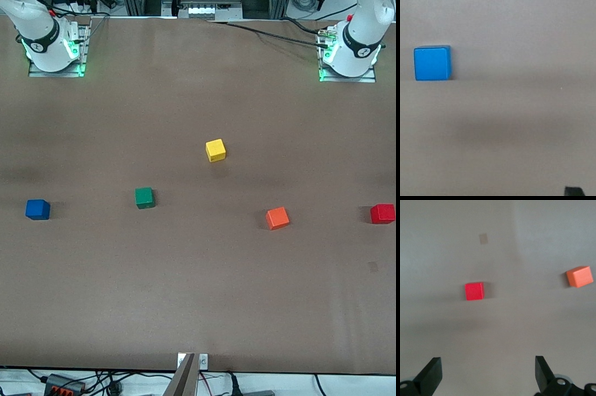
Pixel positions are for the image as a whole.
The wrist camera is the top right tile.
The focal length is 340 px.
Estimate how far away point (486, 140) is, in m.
0.58
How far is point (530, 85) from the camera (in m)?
0.56
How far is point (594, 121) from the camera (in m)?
0.57
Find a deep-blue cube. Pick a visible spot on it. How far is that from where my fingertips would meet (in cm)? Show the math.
Where the fingertips would meet: at (467, 193), depth ~ 16.4 cm
Deep-blue cube: at (433, 63), depth ~ 50.9 cm
Ahead = object depth - fingertip depth = 50.9 - 16.4 = 34.5 cm
Right of the fingertips ~ -7.3 cm
Down from the fingertips ~ -7.0 cm
Distance = sqrt(ahead**2 + right**2 + down**2) = sqrt(34.5**2 + (-7.3)**2 + (-7.0)**2) = 36.0 cm
